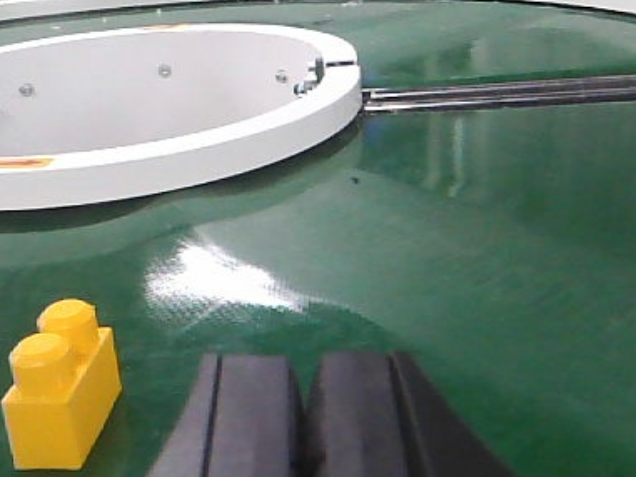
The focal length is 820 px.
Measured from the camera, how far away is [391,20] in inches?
54.20

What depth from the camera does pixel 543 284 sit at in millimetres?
511

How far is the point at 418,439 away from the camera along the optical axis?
9.9cm

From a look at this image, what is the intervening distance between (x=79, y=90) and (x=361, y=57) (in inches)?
16.12

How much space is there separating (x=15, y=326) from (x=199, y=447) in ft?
1.437

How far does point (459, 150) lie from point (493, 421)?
38.8 centimetres

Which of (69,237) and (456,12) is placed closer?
(69,237)

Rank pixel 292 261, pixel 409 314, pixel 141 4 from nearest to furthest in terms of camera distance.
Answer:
pixel 409 314, pixel 292 261, pixel 141 4

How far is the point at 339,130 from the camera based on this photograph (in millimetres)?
816

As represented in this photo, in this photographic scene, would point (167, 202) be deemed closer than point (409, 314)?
No

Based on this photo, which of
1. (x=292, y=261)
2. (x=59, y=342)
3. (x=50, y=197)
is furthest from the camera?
(x=50, y=197)

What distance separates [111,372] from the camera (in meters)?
0.416

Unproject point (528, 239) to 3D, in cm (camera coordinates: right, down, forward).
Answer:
(14.3, 0.0, 57.0)

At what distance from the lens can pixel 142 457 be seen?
380 mm

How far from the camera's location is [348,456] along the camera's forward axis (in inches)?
3.80

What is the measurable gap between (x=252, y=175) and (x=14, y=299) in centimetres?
24.6

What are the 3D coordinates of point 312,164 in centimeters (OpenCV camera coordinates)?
(-0.5, -6.6, 73.4)

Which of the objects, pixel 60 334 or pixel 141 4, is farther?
pixel 141 4

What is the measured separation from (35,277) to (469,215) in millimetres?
308

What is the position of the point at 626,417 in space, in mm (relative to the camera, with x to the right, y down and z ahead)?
(143, 83, 394)

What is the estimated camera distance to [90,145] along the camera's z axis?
3.909ft

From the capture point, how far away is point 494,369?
43.3 centimetres

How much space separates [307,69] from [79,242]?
20.62 inches
